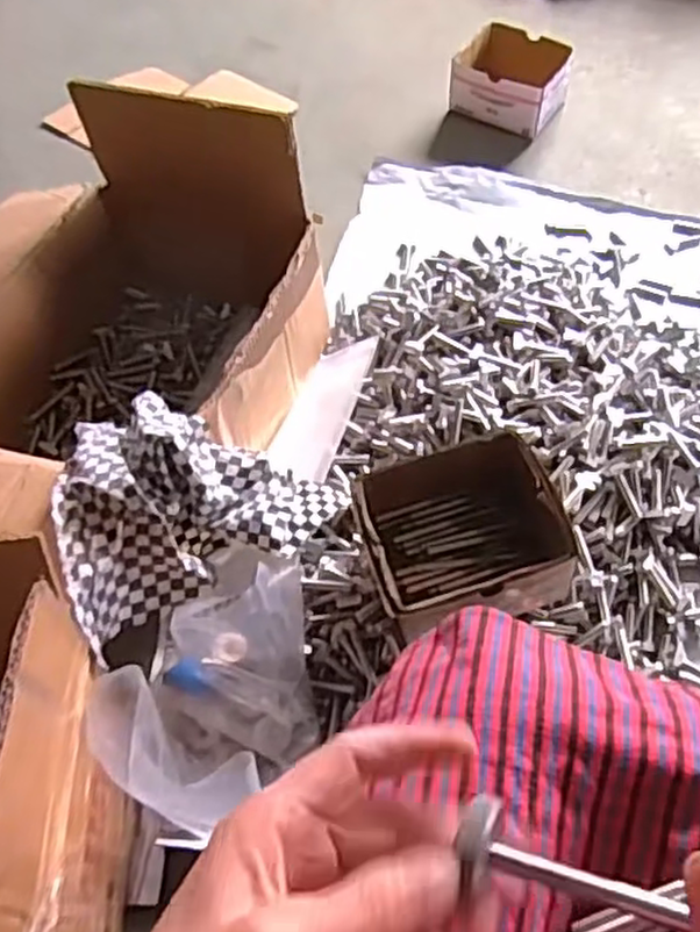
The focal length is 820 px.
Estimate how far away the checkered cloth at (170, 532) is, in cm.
65.2
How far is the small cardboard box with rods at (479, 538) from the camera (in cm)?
69.0
